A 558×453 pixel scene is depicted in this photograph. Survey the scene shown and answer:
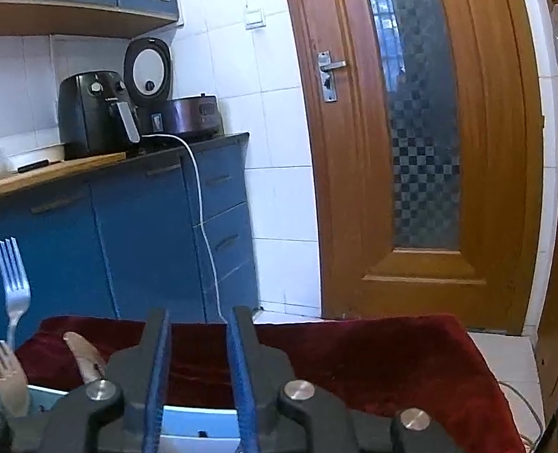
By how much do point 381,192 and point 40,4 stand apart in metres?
1.282

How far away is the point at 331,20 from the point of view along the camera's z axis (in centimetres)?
120.4

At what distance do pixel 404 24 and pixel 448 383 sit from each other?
1.177 meters

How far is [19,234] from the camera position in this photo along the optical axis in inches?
26.09

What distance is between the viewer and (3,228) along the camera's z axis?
0.627 metres

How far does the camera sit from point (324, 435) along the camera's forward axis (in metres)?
0.068

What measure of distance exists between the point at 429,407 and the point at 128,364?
0.310 m

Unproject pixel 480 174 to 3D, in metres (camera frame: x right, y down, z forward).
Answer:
(0.705, -0.169, 1.188)

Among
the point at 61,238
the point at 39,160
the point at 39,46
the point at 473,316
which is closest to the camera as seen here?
the point at 61,238

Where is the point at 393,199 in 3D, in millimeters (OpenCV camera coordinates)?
(415, -94, 1336)

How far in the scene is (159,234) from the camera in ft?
3.554

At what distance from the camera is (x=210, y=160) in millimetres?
1310

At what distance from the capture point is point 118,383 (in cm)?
7.6

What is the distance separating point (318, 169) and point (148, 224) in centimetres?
65.9

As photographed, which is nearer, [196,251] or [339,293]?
[196,251]

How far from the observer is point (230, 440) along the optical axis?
193mm

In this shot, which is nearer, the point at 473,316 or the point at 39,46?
the point at 39,46

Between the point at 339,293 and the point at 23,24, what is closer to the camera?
the point at 23,24

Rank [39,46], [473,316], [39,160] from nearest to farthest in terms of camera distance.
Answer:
1. [39,160]
2. [39,46]
3. [473,316]

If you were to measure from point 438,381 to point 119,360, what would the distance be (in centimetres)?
34.1

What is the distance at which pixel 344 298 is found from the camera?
151.4 centimetres

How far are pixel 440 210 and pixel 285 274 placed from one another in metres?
0.696

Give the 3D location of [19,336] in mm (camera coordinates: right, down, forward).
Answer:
(-540, 244, 659)
